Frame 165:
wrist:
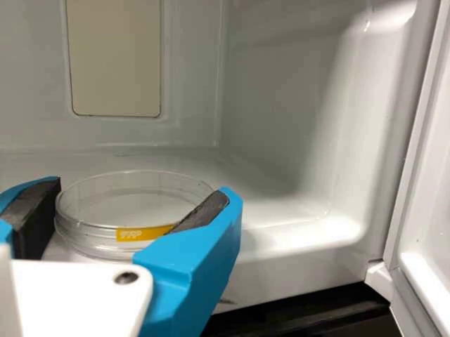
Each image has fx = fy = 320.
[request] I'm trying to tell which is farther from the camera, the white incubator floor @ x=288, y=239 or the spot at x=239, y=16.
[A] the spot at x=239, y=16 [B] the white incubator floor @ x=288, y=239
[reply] [A]
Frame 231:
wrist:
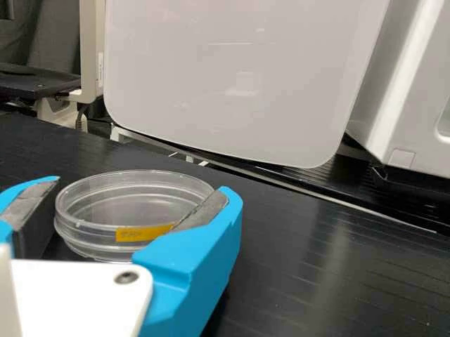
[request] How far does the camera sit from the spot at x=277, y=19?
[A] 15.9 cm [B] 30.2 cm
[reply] [B]
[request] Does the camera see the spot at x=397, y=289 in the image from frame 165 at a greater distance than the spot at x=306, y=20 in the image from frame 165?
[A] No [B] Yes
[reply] [A]
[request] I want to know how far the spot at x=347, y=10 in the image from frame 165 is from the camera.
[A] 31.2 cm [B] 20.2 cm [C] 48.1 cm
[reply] [B]
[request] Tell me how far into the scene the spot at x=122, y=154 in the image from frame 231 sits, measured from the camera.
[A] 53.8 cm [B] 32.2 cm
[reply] [B]
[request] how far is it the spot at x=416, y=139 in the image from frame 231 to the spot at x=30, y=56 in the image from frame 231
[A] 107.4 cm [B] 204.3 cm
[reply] [A]
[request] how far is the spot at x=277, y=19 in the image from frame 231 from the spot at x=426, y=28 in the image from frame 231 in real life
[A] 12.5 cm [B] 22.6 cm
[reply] [A]
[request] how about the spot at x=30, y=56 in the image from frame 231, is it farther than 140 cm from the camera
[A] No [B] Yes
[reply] [A]
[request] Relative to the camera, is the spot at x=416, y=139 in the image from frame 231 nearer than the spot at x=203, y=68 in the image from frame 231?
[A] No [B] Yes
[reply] [B]
